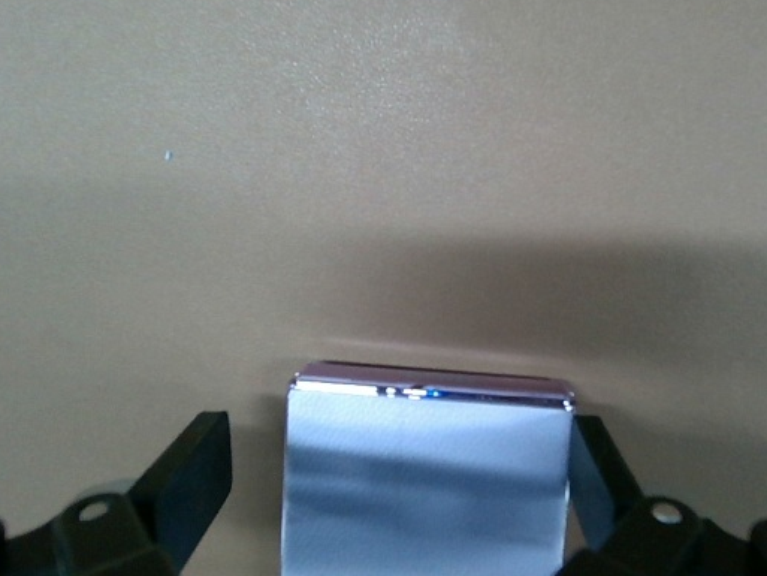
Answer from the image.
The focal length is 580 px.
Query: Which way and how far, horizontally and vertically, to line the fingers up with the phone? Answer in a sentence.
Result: The gripper is lined up with the phone once it moves 0.006 m to the right and 0.003 m down.
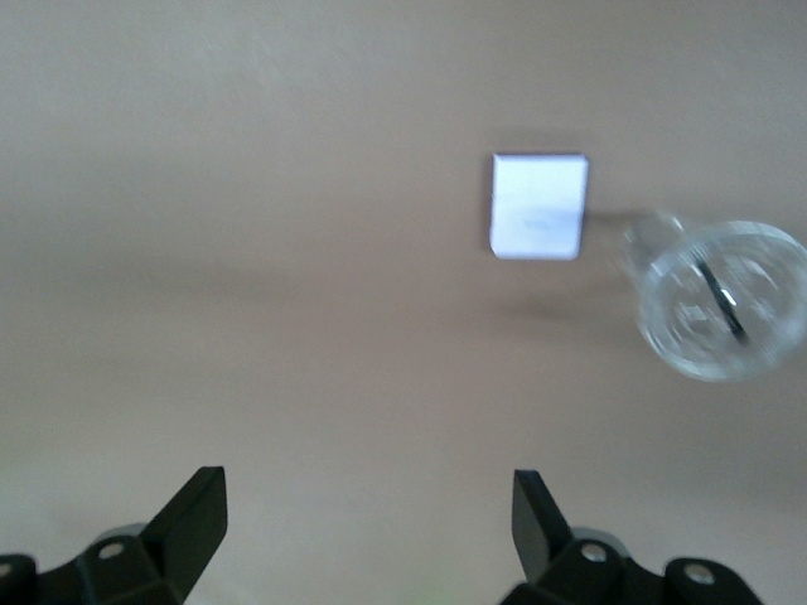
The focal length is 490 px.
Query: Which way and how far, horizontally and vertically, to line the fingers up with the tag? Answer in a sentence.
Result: The gripper is lined up with the tag once it moves 0.126 m to the right and 0.127 m up.
